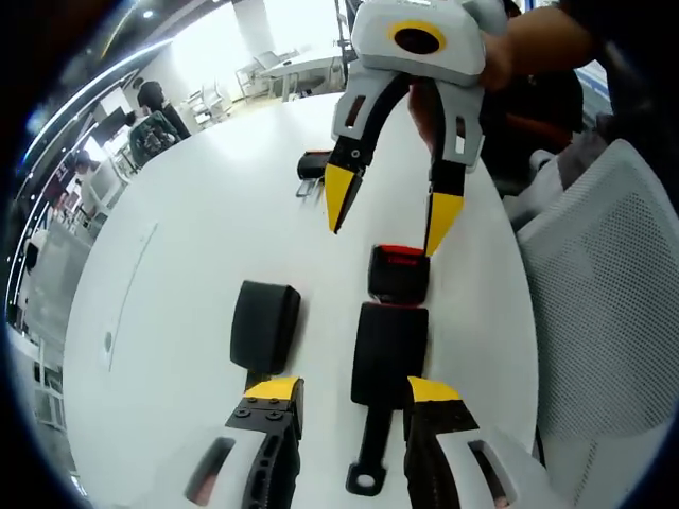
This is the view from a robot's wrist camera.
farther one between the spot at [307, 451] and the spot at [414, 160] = The spot at [414, 160].
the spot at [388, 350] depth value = 5.7 inches.
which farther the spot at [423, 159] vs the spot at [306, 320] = The spot at [423, 159].
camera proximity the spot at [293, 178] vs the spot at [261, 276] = The spot at [261, 276].
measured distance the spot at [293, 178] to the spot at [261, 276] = 5.9 inches.
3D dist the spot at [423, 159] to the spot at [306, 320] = 10.3 inches.
